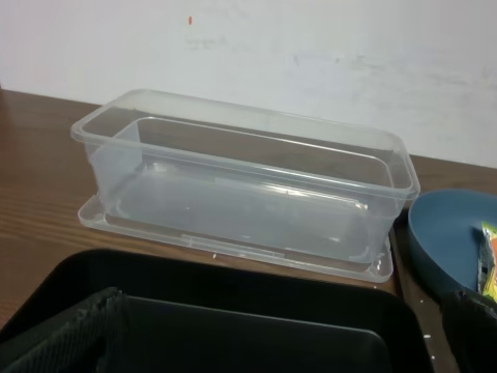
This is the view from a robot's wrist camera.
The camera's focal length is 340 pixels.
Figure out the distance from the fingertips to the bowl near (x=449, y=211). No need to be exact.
37 cm
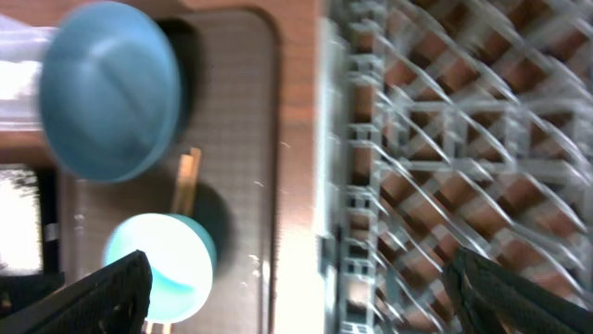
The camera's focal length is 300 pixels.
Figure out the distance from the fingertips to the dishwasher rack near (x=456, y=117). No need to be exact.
25 cm
